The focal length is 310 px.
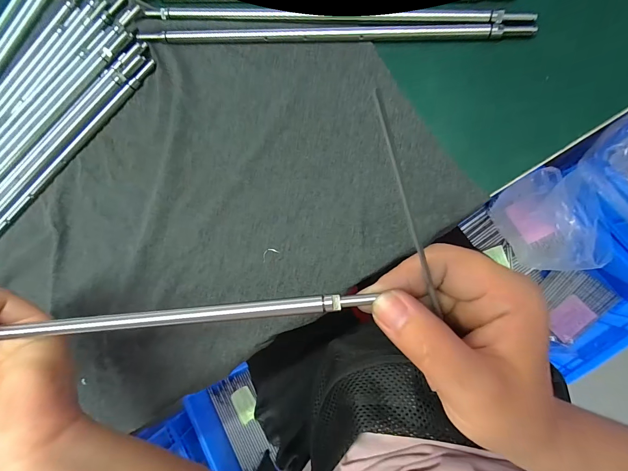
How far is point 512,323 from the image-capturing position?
0.128m

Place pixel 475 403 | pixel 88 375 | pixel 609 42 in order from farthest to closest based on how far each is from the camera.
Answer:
pixel 88 375
pixel 609 42
pixel 475 403

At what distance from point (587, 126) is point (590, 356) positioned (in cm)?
67.5

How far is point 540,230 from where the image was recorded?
2.114ft

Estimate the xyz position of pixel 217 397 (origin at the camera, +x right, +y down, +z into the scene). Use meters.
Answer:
(-0.285, 0.479, 0.915)

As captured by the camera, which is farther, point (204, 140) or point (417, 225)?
point (204, 140)

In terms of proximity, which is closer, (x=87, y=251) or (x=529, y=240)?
(x=87, y=251)

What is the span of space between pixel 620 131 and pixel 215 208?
27.32 inches

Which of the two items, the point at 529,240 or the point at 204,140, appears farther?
the point at 529,240

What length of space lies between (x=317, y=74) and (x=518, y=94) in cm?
13.3

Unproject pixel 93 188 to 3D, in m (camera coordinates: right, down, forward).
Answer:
(-0.176, -0.038, 0.247)

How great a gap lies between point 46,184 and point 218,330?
18.8 centimetres

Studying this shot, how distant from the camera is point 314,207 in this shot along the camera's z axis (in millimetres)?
215

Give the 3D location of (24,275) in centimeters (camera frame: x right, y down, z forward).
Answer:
(-23.1, 3.2, 24.7)

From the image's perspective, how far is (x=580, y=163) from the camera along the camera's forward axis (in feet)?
1.937

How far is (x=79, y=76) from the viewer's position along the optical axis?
244 millimetres

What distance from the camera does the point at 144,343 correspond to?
226mm

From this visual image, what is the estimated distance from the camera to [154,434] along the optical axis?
81.5 cm

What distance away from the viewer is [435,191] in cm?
20.1

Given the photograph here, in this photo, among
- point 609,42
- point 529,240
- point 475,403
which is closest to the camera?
point 475,403

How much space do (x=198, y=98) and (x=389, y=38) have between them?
0.473 feet

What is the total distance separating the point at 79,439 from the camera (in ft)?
0.492

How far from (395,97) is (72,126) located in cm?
24.7
